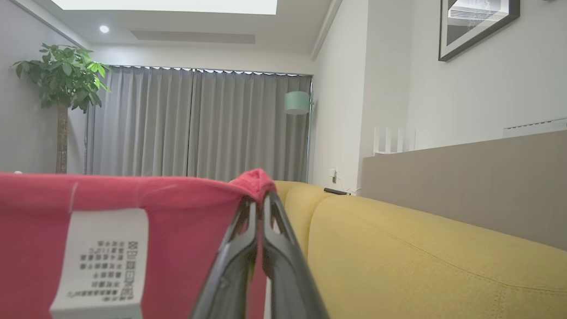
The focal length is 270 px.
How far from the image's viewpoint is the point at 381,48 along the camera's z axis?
1699mm

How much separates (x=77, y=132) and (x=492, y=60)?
4.022 m

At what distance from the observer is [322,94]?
2.957 meters

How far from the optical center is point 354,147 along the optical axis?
174.1 cm

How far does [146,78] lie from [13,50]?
140.1 cm

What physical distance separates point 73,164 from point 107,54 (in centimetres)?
153.4

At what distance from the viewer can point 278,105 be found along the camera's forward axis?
3.606 meters

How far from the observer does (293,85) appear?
3640 mm

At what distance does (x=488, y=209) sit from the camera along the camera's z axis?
706 millimetres

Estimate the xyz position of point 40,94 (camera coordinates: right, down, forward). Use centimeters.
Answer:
(-255.4, -69.9, 258.4)

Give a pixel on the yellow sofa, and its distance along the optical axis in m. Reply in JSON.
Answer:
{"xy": [427, 277], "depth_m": 0.441}

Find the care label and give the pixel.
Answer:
(102, 267)

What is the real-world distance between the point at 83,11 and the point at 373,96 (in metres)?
3.158

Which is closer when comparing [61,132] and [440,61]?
[440,61]

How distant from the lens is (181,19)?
2.938 meters

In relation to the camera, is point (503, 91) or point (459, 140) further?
point (459, 140)

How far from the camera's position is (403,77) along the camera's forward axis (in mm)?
1698

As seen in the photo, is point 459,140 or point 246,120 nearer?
point 459,140

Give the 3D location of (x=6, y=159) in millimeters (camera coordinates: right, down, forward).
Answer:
(-2568, -11, 2197)
